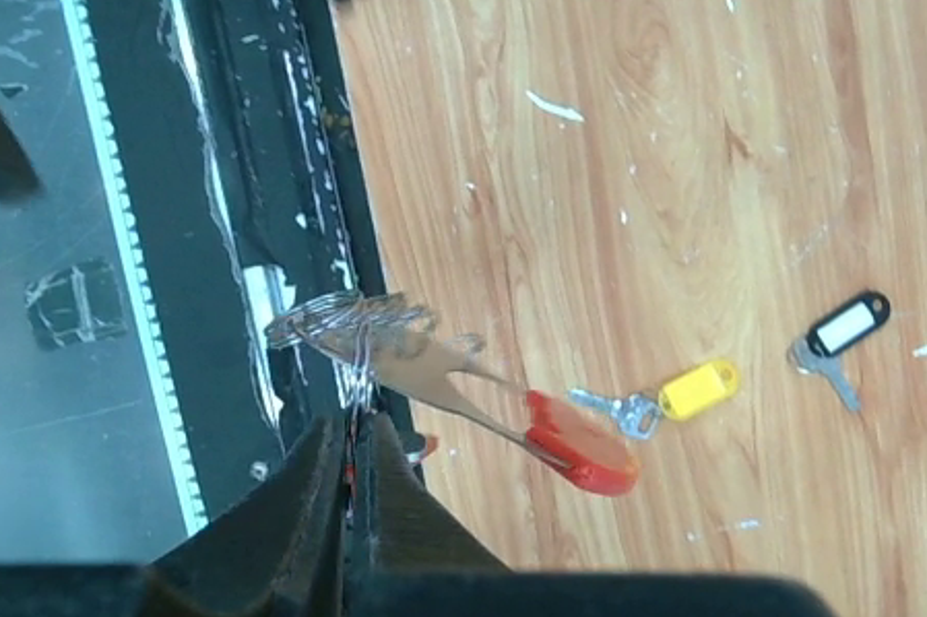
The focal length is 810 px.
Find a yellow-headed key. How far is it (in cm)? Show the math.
Position in the image: (709, 384)
Edges: (661, 408), (738, 370)
Apparent span = √((738 - 661)² + (408 - 370)²) = 86 px
Actual span ≈ 4.9 cm
Distance = focal length · actual span / apparent span = 810 · 4.9 / 86 = 46.2 cm
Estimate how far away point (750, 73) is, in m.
0.43
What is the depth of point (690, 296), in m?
0.45
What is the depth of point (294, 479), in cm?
10.7
